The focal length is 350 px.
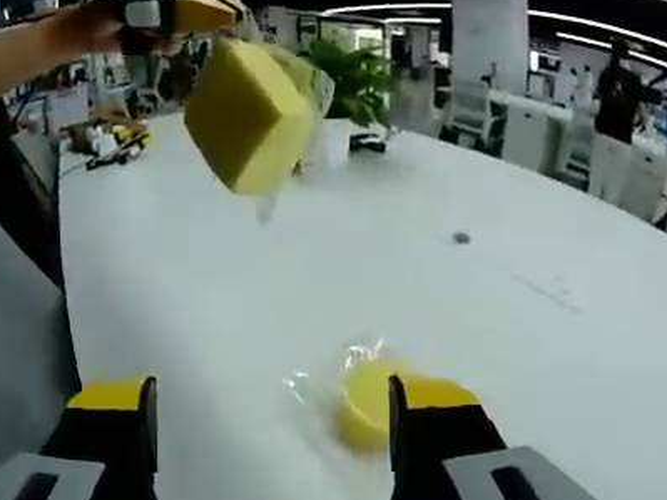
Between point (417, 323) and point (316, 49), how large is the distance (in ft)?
2.066

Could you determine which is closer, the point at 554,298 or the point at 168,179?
the point at 554,298

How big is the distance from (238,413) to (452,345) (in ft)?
0.802

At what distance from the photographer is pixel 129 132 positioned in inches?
41.19

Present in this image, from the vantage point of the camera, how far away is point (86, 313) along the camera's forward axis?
1.246 feet

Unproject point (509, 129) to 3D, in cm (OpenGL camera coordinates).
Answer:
(159.7, 100.9, -273.6)

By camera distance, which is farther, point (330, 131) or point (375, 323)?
point (330, 131)

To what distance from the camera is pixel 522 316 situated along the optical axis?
0.424 metres

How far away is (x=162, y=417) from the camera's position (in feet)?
0.919

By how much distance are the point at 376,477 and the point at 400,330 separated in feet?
0.609

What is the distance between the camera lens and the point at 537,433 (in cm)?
27.5

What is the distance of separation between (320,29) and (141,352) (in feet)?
18.143

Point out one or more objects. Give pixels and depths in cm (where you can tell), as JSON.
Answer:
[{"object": "white table", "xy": [537, 281], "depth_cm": 49.0}, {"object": "green plant", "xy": [356, 82], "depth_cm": 75.8}, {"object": "square yellow silicone block", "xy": [244, 114]}, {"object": "round yellow block", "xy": [366, 407], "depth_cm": 27.3}]

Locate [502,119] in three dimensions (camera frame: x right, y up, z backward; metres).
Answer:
(1.615, 1.151, -2.866)

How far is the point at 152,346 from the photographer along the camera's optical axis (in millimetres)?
354

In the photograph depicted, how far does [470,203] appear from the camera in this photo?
0.726 metres

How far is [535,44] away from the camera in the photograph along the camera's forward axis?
4441mm

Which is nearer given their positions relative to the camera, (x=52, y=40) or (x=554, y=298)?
(x=52, y=40)
